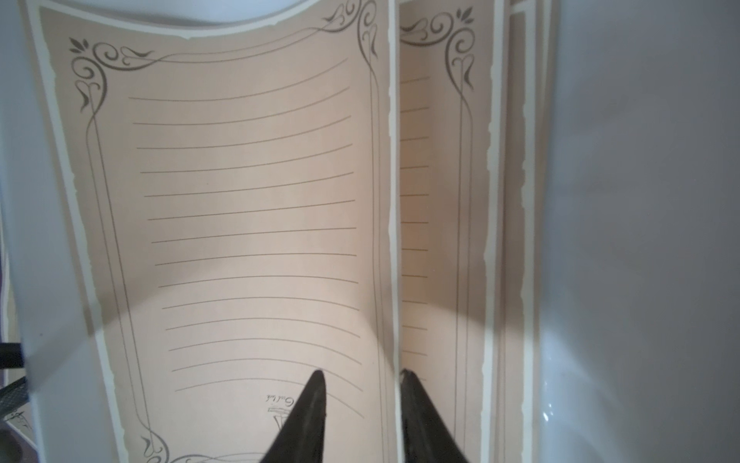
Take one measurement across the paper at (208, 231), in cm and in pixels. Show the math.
Real span ≈ 15.3 cm
Edges: (74, 232), (387, 230)
Span in pixels = √((387 - 74)² + (232 - 230)²) = 313 px
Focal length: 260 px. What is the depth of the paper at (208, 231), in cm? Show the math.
Distance from the camera = focal length × real span / span in pixels = 260 × 15.3 / 313 = 12.7 cm
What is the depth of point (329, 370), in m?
0.138
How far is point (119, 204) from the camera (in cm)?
12.9
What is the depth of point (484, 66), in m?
0.105
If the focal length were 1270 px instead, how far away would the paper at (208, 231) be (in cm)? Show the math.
Distance from the camera = focal length × real span / span in pixels = 1270 × 15.3 / 313 = 62.1 cm
